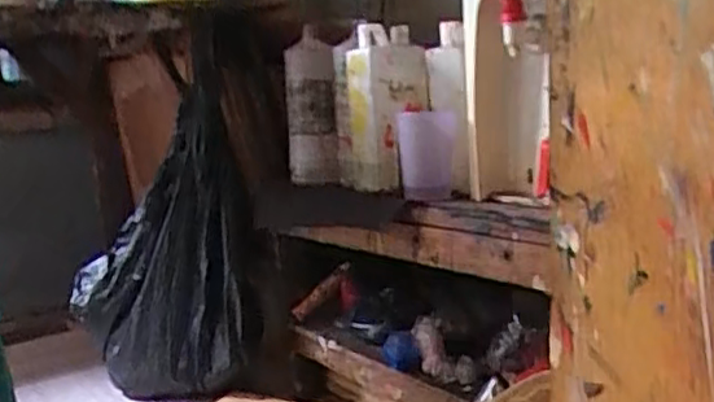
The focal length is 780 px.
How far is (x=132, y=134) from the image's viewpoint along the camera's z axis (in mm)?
1677

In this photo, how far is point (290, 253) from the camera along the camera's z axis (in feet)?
4.028

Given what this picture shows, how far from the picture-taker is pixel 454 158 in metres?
1.065

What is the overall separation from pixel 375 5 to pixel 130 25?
0.725 m

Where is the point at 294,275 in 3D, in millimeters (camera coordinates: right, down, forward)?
(-97, 116, 1225)

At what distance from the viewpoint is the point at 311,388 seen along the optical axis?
128.6 centimetres

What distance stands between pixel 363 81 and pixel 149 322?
0.555m

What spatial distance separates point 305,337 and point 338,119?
0.332m

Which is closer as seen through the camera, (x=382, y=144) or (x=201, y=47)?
(x=382, y=144)

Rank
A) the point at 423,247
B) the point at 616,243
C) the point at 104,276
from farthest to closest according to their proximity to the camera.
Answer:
the point at 104,276 → the point at 423,247 → the point at 616,243

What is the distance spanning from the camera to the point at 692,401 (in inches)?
14.55

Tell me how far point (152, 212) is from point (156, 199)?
0.031 m

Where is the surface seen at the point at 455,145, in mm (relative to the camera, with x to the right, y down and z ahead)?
(131, -73, 1041)

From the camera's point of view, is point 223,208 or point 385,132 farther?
point 223,208

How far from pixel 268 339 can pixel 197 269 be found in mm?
165

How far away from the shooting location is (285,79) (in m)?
1.209

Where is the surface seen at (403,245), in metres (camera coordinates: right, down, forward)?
(0.057, 0.054, 0.948)

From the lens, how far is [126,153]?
5.640 ft

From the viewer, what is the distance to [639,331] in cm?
43.5

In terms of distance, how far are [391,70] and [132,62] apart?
0.617 metres

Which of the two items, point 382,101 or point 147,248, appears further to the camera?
point 147,248

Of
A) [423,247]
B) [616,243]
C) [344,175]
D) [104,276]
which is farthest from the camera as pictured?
[104,276]

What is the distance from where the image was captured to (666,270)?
0.391m
